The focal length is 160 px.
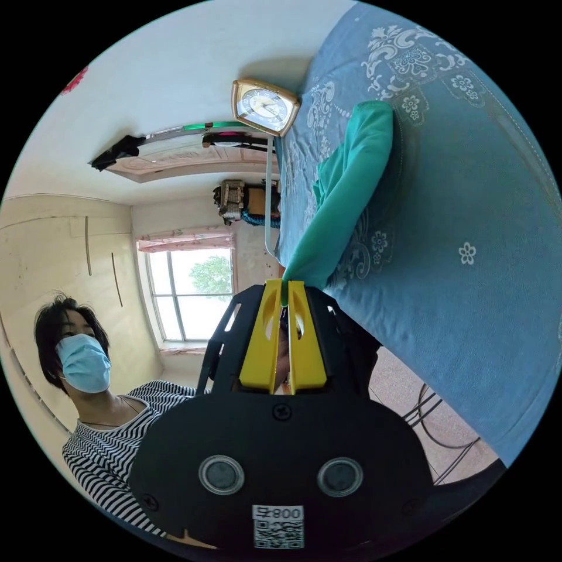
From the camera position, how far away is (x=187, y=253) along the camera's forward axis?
382.7 centimetres

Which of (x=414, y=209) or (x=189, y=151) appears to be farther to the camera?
(x=189, y=151)

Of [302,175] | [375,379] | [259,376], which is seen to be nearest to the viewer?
[259,376]

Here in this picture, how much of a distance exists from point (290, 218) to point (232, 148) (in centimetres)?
144.5

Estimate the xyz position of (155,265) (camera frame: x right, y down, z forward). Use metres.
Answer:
(-3.591, -0.581, 3.788)

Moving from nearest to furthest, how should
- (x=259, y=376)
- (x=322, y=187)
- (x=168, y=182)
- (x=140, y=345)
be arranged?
1. (x=259, y=376)
2. (x=322, y=187)
3. (x=168, y=182)
4. (x=140, y=345)

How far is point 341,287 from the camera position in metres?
0.466

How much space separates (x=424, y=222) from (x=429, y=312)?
0.147 m

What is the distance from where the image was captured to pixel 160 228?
3.290 m

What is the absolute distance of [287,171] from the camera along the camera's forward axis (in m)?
1.024

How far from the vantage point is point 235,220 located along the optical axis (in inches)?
125.45

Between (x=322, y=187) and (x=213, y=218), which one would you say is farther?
(x=213, y=218)

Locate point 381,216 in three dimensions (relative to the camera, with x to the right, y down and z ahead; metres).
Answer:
(0.212, -0.150, 0.298)

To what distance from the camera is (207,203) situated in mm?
3333

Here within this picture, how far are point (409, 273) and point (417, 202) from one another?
0.126 meters

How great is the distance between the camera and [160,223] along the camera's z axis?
10.667 feet

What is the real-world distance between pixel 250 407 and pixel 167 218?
15.053ft

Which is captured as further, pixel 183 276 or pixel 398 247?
pixel 183 276

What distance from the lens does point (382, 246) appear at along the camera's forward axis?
12.00 inches

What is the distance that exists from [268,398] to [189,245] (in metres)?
4.288

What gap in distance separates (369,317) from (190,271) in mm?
4600

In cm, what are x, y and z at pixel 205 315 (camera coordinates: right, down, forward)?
(-232.0, 88.7, 457.5)

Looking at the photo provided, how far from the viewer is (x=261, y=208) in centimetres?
289.0
